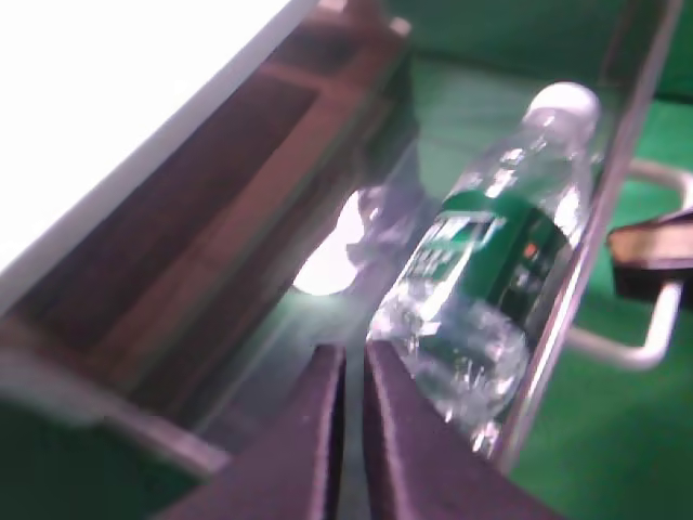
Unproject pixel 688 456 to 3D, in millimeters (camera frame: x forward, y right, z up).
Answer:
(383, 244, -153)

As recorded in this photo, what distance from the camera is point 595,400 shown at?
0.413m

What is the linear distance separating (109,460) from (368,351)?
419mm

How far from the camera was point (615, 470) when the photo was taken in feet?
1.262

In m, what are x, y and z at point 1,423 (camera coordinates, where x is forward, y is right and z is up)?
(0.476, -0.306, -0.160)

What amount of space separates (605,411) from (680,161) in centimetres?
26.7

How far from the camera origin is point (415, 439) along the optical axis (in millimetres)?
80

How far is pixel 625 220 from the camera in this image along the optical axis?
0.494 meters

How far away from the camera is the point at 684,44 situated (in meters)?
0.499

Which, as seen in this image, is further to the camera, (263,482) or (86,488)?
(86,488)

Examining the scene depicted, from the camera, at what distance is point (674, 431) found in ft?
1.290

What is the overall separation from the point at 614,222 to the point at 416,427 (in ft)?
1.561

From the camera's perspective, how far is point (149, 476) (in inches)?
17.02

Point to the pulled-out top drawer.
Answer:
(590,232)

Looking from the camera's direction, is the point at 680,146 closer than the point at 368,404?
No

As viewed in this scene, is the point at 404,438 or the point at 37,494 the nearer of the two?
the point at 404,438

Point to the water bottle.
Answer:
(487, 282)

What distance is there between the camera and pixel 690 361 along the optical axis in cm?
41.8

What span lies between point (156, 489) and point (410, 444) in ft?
1.369
